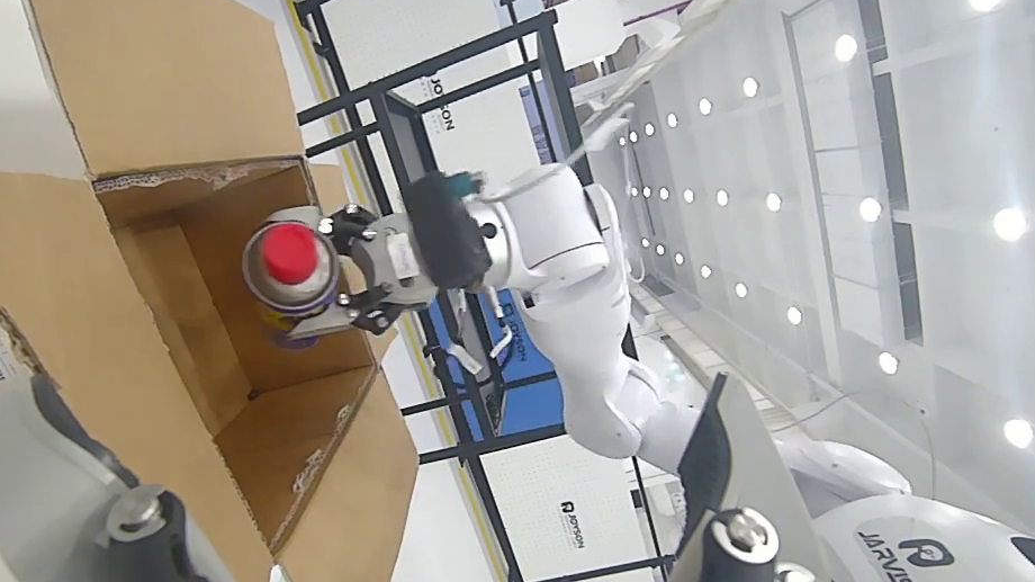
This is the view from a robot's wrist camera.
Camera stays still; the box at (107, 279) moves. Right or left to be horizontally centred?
Right
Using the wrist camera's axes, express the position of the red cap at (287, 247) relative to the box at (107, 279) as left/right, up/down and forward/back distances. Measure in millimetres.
Right by 43 millimetres, then up by 39 millimetres, then forward by 122 millimetres
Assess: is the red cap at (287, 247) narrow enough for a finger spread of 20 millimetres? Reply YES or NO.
NO
